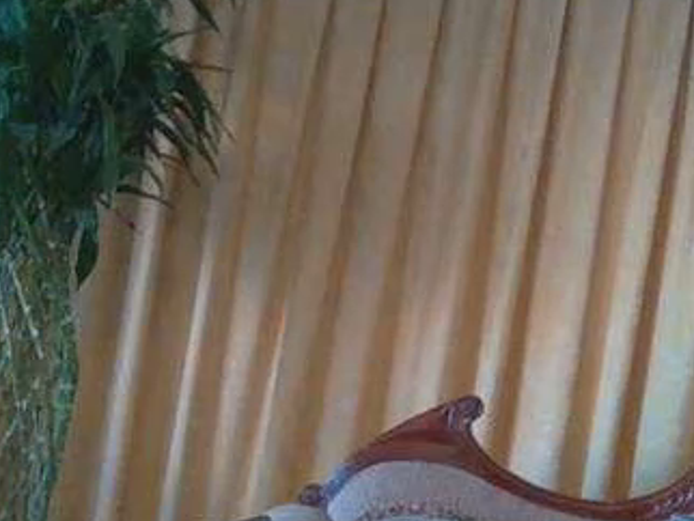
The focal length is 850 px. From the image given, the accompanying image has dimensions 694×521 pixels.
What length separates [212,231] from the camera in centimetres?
259.1

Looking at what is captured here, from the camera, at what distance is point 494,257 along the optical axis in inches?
95.35

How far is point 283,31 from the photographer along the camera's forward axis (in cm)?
261.4

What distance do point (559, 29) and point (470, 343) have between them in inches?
37.09

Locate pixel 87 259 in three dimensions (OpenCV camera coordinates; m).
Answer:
(-0.621, 0.002, 2.125)

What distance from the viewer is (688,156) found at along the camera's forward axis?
2352mm

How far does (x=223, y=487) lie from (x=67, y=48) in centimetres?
129.1

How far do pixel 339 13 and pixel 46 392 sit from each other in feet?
4.492

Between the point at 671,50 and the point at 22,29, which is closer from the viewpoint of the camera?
the point at 22,29

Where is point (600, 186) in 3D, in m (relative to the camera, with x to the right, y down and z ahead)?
(0.722, -0.211, 2.387)

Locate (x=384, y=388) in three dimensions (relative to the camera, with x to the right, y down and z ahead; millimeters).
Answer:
(112, 374, 2446)

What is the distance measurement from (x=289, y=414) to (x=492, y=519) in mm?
924

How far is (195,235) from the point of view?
8.527 ft

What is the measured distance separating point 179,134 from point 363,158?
0.528 metres

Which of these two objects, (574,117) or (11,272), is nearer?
(11,272)

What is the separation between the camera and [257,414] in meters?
2.512

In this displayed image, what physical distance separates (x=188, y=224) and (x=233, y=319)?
316 mm

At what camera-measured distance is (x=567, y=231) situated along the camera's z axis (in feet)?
7.839

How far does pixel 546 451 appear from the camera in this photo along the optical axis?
7.621 feet

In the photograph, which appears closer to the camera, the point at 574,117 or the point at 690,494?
the point at 690,494

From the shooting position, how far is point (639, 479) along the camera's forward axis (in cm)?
227.4
